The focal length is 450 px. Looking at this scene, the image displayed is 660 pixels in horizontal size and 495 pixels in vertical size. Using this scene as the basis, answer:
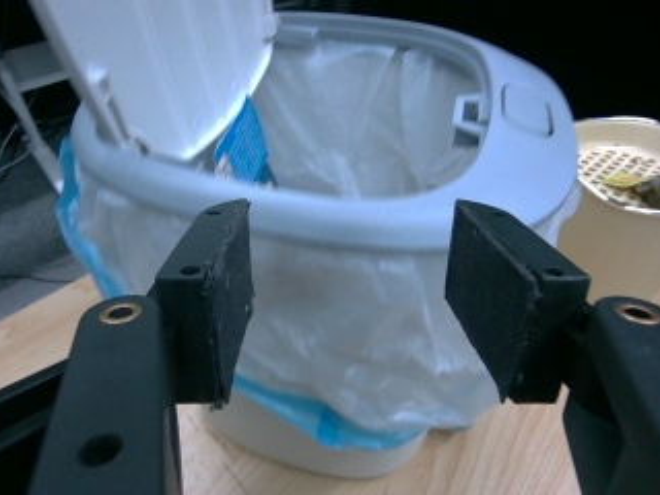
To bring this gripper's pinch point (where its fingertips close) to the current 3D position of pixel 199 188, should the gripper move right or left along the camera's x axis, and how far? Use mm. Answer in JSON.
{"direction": "left", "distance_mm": 50}

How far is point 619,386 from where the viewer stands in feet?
0.208

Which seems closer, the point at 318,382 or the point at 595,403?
the point at 595,403

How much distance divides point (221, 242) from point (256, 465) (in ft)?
0.927

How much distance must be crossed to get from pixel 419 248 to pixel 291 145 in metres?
0.190

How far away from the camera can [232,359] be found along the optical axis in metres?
0.090

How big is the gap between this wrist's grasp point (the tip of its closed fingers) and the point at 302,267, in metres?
0.039

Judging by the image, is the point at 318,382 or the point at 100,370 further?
the point at 318,382

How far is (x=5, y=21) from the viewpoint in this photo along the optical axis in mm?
1589

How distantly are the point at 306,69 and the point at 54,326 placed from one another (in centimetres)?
32.2

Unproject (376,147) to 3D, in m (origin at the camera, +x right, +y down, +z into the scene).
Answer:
(0.031, -0.068, 0.304)

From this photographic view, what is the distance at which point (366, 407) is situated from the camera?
18.0 centimetres

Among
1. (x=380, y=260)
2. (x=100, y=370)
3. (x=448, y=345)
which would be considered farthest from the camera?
(x=448, y=345)

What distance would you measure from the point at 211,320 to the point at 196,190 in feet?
0.254

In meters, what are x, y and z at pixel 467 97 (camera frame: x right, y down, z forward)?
(0.062, -0.067, 0.203)

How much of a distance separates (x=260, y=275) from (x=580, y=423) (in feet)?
0.341

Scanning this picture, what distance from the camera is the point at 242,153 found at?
242mm

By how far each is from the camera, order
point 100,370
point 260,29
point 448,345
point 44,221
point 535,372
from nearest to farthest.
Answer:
point 100,370 → point 535,372 → point 448,345 → point 260,29 → point 44,221

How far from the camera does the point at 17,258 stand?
1.361 metres

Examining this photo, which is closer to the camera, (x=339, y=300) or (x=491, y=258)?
(x=491, y=258)

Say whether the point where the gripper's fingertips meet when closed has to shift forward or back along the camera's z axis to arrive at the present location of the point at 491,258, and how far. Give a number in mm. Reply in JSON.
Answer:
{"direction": "back", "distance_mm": 21}

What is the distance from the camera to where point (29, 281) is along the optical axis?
1298 mm

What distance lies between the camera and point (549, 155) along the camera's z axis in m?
0.169

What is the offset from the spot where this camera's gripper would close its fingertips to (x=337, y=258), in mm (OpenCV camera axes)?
(-5, 2, 30)

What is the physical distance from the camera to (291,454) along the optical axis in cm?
30.6

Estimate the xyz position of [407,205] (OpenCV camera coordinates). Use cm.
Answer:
(2.4, -1.3, 14.0)

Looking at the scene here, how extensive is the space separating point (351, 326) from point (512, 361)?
3.14 inches
